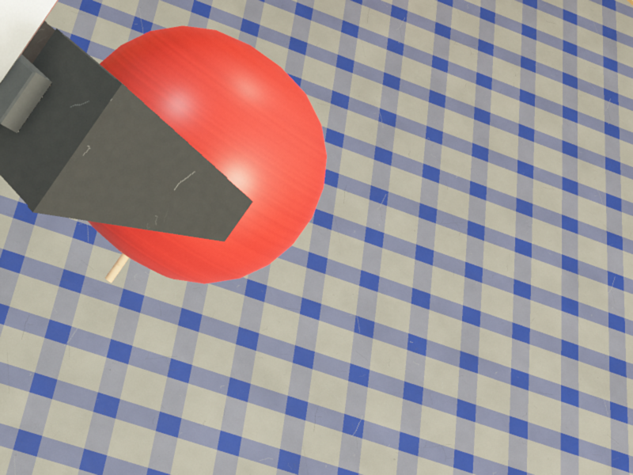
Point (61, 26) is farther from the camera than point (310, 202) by 1.13 m.
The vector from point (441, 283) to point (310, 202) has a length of 1.14 m.
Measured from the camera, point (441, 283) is 1.56 m away.
